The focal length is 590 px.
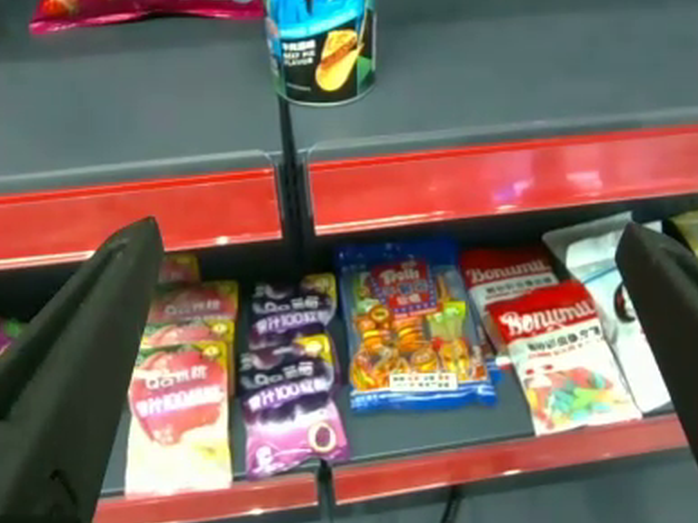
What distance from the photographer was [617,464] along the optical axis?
1.021 metres

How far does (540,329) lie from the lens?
68.6 cm

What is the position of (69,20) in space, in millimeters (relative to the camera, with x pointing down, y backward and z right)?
(-179, -436, -208)

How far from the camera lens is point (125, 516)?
627mm

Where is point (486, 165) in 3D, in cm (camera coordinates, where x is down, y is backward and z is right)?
(-5.3, -32.5, 7.5)

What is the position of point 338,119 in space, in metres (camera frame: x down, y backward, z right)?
(-0.081, -0.337, -0.006)

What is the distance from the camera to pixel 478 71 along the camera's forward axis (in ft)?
1.223

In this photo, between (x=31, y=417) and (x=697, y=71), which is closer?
(x=31, y=417)

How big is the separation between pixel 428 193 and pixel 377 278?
16.46 inches

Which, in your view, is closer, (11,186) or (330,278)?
(11,186)

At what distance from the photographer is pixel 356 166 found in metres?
0.317

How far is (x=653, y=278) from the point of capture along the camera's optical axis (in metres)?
0.112

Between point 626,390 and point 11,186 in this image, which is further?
point 626,390

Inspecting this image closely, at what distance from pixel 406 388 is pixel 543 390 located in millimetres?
158

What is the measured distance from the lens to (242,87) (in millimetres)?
370

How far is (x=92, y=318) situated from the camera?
0.099 m

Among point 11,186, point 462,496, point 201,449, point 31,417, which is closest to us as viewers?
point 31,417

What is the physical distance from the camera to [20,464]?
7.2 centimetres

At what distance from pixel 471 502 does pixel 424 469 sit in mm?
402

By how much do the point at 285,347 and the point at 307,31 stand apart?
0.446 metres

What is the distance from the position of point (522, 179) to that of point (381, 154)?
0.082 m

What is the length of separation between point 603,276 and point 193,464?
0.527 metres

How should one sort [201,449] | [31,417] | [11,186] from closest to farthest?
1. [31,417]
2. [11,186]
3. [201,449]
